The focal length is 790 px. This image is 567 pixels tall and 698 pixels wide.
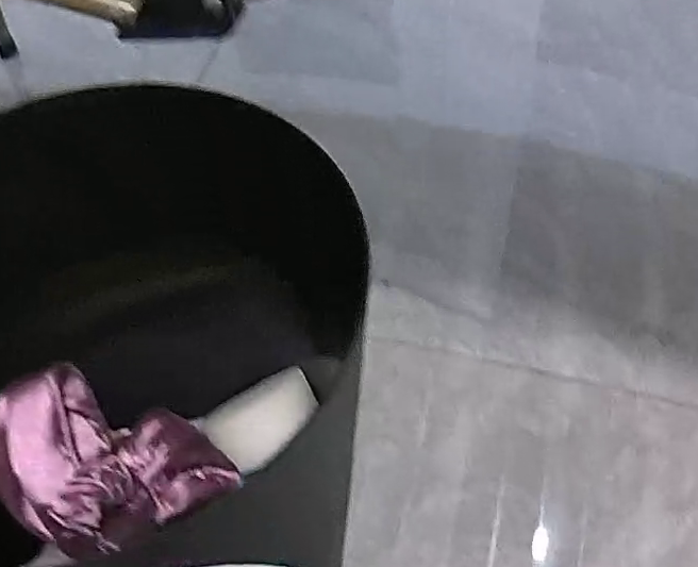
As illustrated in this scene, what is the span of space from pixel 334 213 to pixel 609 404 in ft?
1.10

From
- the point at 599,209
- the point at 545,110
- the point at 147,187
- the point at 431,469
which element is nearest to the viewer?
the point at 147,187

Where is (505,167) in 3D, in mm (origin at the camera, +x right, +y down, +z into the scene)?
(142, -107, 704)

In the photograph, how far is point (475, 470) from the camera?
509 mm

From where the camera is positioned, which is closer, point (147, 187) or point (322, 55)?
point (147, 187)

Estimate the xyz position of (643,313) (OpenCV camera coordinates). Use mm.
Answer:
(234, 16, 600)

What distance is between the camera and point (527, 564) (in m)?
0.47

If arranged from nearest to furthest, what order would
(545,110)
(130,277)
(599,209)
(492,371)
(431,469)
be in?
(130,277), (431,469), (492,371), (599,209), (545,110)

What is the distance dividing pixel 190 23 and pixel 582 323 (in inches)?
15.77

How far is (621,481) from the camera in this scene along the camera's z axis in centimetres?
50.5

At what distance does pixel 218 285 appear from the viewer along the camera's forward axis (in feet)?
1.34

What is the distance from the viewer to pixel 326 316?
343mm

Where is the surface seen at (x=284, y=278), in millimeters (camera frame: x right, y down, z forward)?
(-30, -3, 374)

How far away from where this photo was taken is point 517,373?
56.0 cm

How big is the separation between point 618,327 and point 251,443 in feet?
1.08

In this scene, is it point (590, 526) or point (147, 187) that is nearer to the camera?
point (147, 187)

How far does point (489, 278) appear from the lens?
61.7 cm

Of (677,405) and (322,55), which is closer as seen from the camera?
(677,405)

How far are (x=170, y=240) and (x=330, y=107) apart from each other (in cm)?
40.1

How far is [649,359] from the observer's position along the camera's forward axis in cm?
57.1

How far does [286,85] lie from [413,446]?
416 mm

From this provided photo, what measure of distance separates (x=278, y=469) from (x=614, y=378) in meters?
0.41

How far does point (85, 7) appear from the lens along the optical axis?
0.29 m
